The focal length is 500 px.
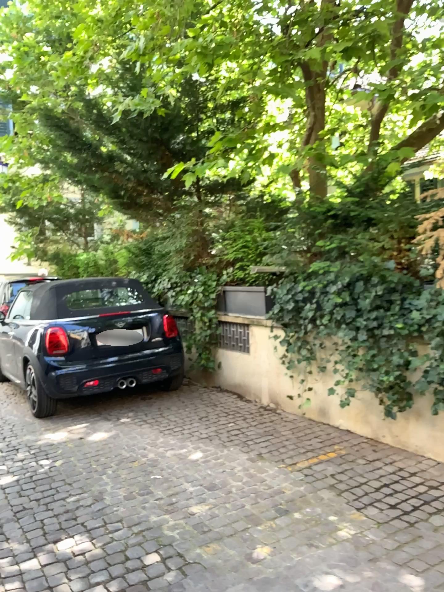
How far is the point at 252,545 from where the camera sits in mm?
2553

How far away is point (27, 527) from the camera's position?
287 cm

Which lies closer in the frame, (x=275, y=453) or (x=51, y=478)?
(x=51, y=478)

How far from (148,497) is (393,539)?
148cm

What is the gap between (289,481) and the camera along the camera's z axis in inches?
130

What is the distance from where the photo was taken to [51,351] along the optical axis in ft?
16.2

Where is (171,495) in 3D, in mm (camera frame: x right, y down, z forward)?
(-331, 1282, 3180)

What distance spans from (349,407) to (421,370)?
925 mm

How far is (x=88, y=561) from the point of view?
2.49m

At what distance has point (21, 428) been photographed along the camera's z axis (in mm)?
4723

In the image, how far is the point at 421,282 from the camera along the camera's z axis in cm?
364

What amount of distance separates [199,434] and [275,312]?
1305 millimetres

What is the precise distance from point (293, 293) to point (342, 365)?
2.57 feet

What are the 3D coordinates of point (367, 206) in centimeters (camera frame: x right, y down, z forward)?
(118, -72, 406)

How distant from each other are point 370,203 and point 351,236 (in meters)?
0.30

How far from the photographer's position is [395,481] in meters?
3.23

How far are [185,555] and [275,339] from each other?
246 cm

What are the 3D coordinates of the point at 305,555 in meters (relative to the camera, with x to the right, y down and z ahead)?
(0.41, 1.28, 2.45)

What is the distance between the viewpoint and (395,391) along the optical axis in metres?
3.68
